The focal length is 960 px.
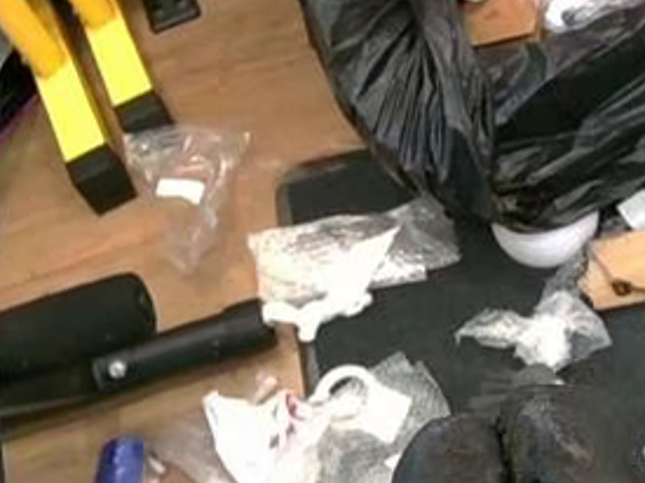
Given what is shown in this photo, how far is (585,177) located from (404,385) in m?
0.256

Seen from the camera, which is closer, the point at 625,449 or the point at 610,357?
the point at 625,449

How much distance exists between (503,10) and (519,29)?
3.0 centimetres

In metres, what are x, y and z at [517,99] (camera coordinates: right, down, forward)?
(0.168, -0.122, 0.809)

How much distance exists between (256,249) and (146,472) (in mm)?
243

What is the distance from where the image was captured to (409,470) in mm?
87

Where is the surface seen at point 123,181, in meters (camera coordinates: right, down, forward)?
(-0.212, -0.064, 1.074)

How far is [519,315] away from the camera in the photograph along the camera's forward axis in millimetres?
874

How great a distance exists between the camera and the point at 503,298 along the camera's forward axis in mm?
903

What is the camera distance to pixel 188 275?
3.348ft

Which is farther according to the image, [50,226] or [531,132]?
[50,226]

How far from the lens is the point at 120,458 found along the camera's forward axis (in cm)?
92.1

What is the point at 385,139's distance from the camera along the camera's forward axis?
797 mm

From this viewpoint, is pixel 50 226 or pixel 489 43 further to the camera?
pixel 50 226

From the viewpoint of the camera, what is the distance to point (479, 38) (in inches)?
35.18

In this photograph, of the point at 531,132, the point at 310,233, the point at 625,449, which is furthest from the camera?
the point at 310,233

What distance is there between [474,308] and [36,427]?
0.452 metres

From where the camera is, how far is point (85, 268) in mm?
1061

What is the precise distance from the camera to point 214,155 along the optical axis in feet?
3.477

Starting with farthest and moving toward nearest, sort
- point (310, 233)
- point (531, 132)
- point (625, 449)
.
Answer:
point (310, 233)
point (531, 132)
point (625, 449)

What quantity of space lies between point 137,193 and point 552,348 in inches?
19.75

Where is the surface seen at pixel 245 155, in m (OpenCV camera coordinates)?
(-0.082, -0.094, 1.076)

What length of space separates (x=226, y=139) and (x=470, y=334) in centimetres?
36.5
